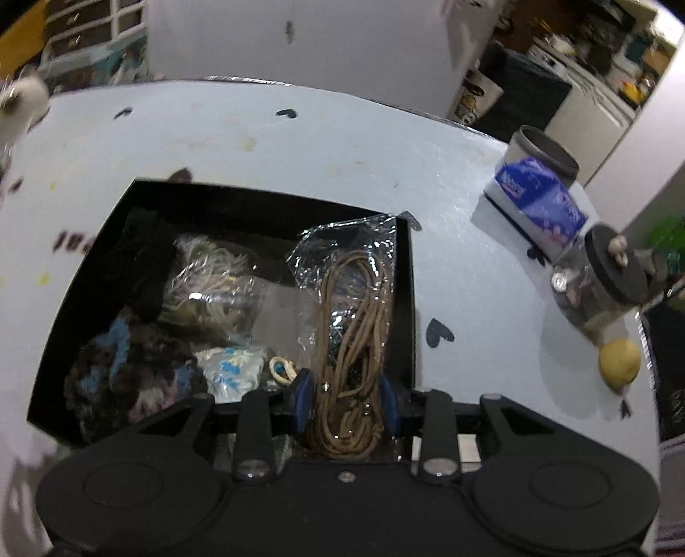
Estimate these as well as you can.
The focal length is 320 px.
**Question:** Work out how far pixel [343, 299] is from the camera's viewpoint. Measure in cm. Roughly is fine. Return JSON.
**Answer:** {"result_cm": 16}

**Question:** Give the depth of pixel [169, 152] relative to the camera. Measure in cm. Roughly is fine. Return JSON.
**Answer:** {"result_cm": 29}

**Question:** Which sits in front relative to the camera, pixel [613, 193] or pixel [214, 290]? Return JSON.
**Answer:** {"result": "pixel [214, 290]"}

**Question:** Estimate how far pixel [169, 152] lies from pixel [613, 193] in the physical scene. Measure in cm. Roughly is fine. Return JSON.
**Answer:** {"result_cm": 188}

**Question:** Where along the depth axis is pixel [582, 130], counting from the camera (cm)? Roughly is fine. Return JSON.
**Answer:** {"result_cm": 140}

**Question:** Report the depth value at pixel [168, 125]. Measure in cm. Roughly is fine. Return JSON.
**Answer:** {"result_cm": 32}

